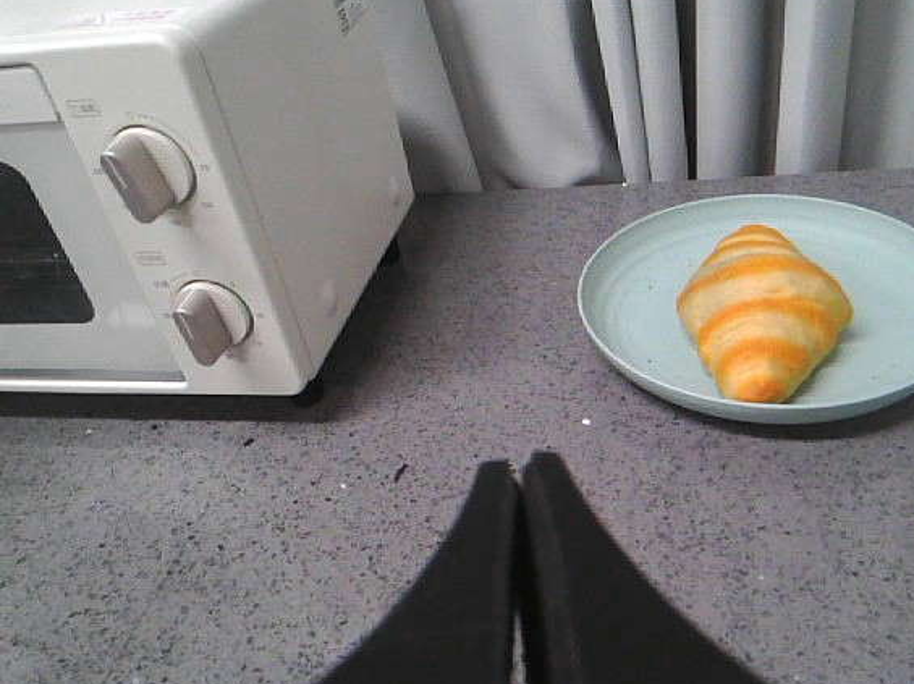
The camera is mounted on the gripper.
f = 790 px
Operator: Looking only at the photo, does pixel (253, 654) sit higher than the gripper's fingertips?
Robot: no
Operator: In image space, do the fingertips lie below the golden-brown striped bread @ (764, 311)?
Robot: yes
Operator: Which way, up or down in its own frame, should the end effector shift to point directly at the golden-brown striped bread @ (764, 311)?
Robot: down
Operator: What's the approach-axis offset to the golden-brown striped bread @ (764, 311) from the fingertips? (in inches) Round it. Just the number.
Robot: 10
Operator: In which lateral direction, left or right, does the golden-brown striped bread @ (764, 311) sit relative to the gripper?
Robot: right
